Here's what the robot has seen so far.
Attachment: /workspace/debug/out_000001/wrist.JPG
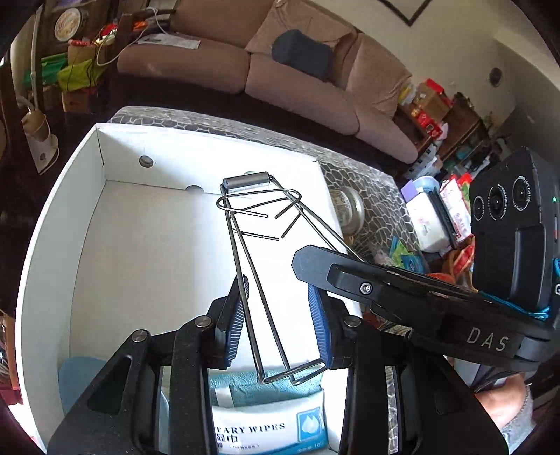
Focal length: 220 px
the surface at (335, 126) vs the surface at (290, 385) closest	surface at (290, 385)
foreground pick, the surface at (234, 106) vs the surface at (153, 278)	surface at (153, 278)
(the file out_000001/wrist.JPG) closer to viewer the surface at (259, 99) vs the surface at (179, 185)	surface at (179, 185)
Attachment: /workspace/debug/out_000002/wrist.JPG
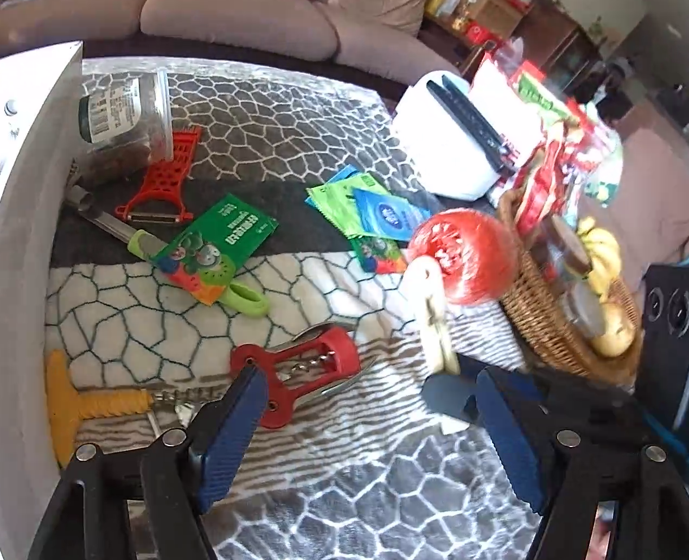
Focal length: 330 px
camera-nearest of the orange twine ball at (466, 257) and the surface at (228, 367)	surface at (228, 367)
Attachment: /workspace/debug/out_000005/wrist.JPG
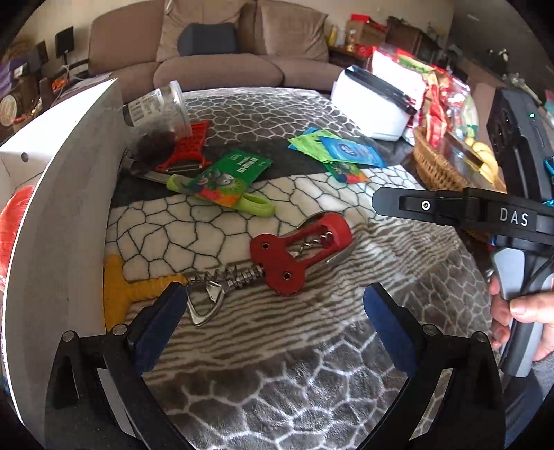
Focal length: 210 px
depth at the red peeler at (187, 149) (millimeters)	258
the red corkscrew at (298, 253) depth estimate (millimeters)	179
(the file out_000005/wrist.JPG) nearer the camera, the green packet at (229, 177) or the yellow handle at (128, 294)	yellow handle
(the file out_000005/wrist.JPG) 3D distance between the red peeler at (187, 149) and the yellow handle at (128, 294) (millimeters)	200
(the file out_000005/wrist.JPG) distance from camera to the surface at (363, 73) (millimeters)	366
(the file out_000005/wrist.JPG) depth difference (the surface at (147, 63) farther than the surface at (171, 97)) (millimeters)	605
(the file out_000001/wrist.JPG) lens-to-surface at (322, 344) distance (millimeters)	74
